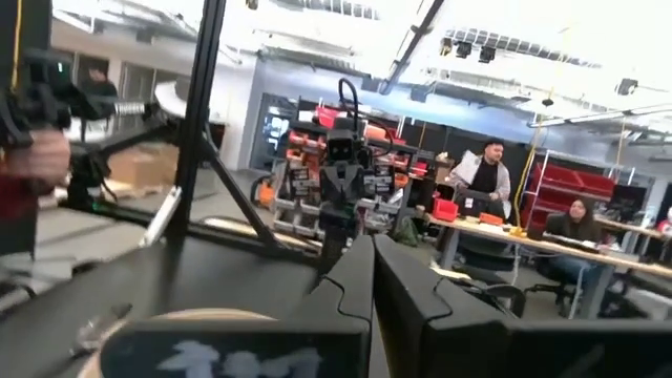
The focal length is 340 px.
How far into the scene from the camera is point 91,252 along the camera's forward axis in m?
2.217

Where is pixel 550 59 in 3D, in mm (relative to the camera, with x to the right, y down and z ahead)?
(2356, -1438, 3697)

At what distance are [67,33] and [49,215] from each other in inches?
113.11

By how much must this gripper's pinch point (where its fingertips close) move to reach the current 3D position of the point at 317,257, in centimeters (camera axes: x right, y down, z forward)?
(-5.2, 13.1, 64.4)

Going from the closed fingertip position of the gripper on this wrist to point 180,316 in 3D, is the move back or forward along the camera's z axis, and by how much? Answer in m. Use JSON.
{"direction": "forward", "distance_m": 0.247}

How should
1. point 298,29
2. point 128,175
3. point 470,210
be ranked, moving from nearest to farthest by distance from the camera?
1. point 470,210
2. point 128,175
3. point 298,29

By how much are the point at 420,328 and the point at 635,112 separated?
5357 mm

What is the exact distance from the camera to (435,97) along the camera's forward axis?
4406 mm

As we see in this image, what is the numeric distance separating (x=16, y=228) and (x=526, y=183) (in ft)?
14.972

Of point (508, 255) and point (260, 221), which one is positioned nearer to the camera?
point (260, 221)

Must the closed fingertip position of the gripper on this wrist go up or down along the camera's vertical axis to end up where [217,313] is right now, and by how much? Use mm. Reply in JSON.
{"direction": "down", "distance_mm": 118}

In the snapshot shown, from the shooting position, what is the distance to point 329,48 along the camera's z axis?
4.601 meters

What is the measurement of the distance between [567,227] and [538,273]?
720 mm

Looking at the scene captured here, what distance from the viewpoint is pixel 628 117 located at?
13.254 ft

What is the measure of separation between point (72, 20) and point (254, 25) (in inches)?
87.89

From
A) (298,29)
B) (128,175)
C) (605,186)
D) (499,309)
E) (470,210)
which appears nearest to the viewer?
(499,309)

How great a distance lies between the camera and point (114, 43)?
14.178 ft

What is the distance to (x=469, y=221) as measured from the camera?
242.0 centimetres

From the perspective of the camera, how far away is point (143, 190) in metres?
3.440

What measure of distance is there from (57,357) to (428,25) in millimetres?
3929

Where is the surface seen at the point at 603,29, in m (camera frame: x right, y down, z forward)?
(2.524, -1.515, 3.180)

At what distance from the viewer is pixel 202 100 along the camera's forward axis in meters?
0.717

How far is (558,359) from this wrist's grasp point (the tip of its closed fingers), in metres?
0.075

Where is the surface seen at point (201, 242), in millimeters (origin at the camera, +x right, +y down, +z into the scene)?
(-291, 112, 727)

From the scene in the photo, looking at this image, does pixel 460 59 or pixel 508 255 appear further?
pixel 460 59

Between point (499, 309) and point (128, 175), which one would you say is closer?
point (499, 309)

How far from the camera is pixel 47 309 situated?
403 millimetres
